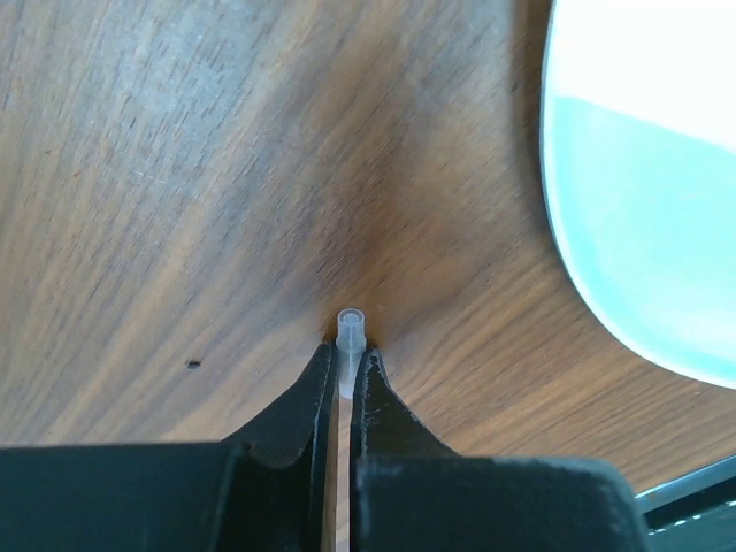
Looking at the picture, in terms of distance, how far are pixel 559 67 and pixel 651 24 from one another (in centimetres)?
1.8

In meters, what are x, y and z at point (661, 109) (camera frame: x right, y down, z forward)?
(0.060, -0.036, 0.093)

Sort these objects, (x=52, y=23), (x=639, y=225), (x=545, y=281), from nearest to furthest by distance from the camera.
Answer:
(x=52, y=23), (x=639, y=225), (x=545, y=281)

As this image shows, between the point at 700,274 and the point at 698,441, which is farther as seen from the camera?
the point at 698,441

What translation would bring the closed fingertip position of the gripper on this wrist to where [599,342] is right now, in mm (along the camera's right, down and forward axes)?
(83, -4, 0)

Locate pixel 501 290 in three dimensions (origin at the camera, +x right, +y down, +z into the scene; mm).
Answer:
(38, 3, 134)

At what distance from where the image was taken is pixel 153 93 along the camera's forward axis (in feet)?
0.323

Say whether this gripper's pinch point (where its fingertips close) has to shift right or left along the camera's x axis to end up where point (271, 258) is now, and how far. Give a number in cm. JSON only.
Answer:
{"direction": "left", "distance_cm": 2.1}

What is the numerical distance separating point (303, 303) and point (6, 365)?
109 millimetres

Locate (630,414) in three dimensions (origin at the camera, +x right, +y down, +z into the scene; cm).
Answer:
(10.0, 5.3, 17.4)

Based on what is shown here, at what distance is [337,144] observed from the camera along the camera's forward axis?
0.106m

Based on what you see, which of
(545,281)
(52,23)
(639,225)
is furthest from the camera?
(545,281)

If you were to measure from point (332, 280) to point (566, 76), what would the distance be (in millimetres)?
78

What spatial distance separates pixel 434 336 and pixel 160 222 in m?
0.088

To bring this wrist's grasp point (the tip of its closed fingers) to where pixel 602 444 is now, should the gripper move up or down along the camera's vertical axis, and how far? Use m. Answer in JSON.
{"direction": "down", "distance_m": 0.045}

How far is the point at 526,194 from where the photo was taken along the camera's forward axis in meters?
0.115

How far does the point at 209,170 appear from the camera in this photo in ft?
0.361

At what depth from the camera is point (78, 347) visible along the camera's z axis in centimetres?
14.9

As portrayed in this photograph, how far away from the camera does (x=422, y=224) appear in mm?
120

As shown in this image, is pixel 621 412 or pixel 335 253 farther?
pixel 621 412

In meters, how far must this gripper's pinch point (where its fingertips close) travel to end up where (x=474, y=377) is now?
0.046

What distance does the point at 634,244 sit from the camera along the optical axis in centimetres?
11.4

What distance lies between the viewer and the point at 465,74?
9.7cm

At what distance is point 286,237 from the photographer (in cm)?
12.2

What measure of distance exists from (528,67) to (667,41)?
0.025 meters

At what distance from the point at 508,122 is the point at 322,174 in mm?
46

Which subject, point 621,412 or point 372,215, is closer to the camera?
point 372,215
